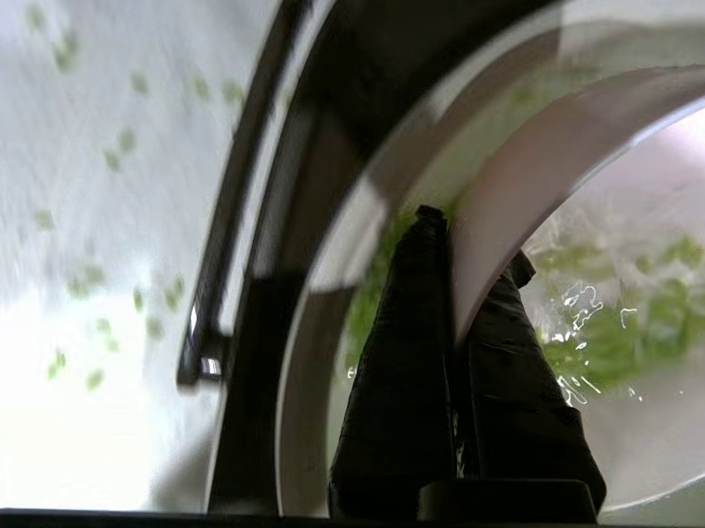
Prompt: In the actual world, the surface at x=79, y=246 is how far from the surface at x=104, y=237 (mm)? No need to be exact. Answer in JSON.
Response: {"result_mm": 12}

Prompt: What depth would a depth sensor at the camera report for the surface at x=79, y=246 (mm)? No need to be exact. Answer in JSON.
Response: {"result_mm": 251}

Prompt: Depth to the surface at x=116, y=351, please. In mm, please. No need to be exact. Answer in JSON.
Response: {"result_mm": 264}

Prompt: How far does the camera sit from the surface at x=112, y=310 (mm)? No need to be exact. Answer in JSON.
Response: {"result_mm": 260}

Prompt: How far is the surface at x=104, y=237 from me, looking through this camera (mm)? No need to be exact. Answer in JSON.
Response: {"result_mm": 252}

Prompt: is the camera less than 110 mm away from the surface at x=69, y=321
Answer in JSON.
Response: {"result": false}

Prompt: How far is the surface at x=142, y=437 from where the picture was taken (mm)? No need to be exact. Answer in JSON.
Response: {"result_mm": 271}

